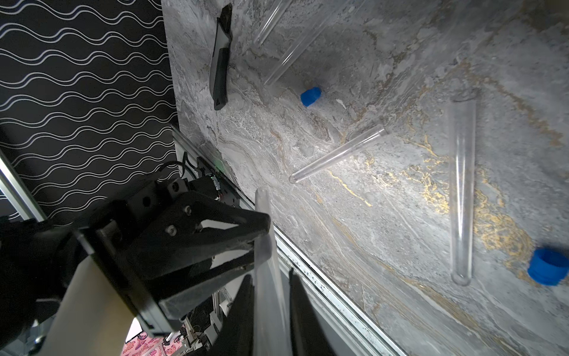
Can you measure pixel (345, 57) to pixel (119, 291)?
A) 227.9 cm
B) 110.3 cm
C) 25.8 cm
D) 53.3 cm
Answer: C)
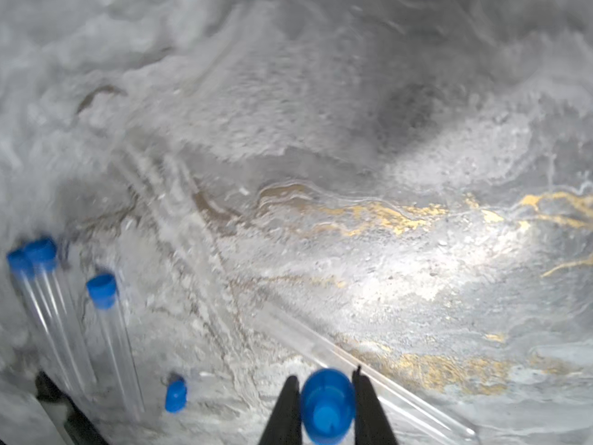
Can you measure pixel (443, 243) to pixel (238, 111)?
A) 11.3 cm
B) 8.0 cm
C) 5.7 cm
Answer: A)
